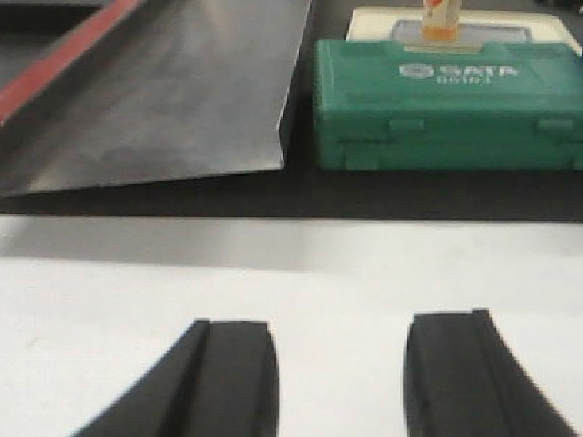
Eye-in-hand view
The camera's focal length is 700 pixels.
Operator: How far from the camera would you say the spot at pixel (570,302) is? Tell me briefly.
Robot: 23.8in.
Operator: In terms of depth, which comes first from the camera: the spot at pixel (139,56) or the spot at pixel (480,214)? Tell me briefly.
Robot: Going with the spot at pixel (480,214).
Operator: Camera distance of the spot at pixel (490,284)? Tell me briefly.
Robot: I'd say 24.7in.
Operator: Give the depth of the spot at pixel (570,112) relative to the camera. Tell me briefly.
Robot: Around 27.7in.
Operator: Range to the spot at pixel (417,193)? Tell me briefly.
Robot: The spot at pixel (417,193) sits about 28.9in away.
